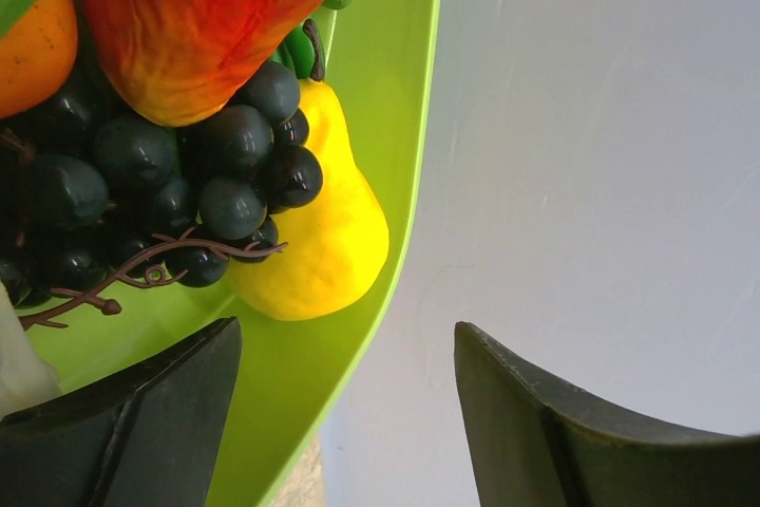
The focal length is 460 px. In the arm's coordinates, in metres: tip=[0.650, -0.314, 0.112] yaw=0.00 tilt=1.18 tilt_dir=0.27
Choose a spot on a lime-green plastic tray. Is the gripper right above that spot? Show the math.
Lime-green plastic tray: at (301, 356)
Spot straight below the gripper: (283, 311)
Error right in the image ≈ 0.004 m
Error up in the image ≈ -0.024 m
Image right, in the arm's axes = (cos(yaw), sin(yaw)) = (cos(0.00), sin(0.00)) = (1.000, 0.000)
Image up, in the arm's axes = (-sin(yaw), cos(yaw)) = (0.000, 1.000)
Move = error right * image right + error up * image up = 0.004 * (1.000, 0.000) + (-0.024) * (0.000, 1.000) = (0.004, -0.024) m
Goal = tip + move = (0.650, -0.314) + (0.004, -0.024) = (0.654, -0.338) m
Distance to move = sqrt(0.004^2 + (-0.024)^2) = 0.024 m
Lined up (within 0.02 m)? 0.024 >= 0.02, so no
